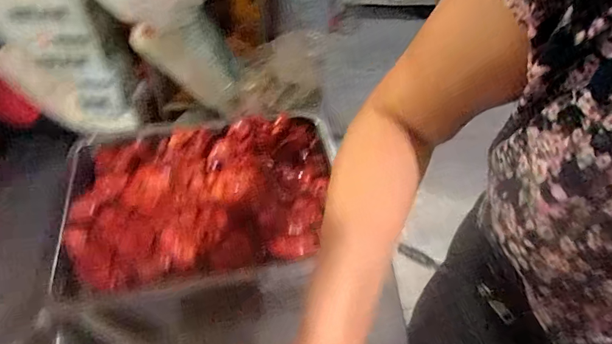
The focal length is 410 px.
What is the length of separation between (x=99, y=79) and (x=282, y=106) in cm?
69.1

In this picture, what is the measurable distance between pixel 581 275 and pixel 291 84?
1.30 metres

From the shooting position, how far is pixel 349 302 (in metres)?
0.30

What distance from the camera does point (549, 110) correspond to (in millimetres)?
237

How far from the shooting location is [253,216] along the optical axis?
1.698ft

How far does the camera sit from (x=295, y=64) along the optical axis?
1.42 m

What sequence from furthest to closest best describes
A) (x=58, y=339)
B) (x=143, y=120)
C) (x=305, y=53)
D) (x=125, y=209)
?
(x=143, y=120)
(x=305, y=53)
(x=125, y=209)
(x=58, y=339)

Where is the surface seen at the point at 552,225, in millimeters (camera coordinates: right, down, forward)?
(152, 33, 251)

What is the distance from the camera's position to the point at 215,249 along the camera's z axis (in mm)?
486

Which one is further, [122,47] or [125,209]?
[122,47]

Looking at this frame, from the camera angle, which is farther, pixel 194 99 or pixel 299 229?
pixel 194 99

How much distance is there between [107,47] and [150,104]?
15.10 inches

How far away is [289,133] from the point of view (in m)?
0.63

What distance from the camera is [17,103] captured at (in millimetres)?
576

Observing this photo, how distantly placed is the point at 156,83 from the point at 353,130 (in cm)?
152.9

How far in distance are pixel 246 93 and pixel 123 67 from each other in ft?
1.62

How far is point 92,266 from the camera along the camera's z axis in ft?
1.56

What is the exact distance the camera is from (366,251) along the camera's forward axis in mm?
329

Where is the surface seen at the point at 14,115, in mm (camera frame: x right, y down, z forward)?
(-427, -82, 595)

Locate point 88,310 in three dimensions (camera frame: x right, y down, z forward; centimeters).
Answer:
(-23.5, 14.9, 43.8)

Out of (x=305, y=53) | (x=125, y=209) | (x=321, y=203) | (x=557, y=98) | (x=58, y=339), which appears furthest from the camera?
(x=305, y=53)

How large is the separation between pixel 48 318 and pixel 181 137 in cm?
28.5

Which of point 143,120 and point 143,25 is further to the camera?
point 143,120
